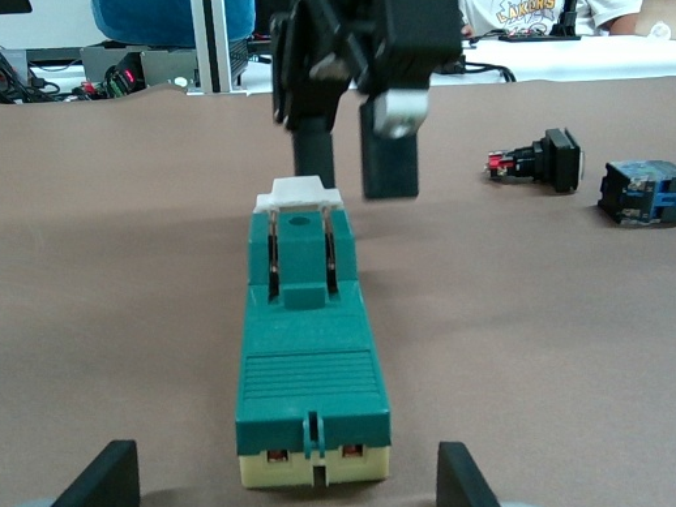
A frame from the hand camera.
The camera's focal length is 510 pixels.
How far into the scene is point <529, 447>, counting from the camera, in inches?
About 6.4 in from the camera.

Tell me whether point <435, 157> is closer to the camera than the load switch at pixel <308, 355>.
no

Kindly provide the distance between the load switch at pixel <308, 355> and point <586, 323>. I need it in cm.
Just about 13.6 cm.

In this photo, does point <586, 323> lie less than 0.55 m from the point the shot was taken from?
yes

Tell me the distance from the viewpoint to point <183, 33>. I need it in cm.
76.5 cm or so.

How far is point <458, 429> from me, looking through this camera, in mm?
About 169 mm.

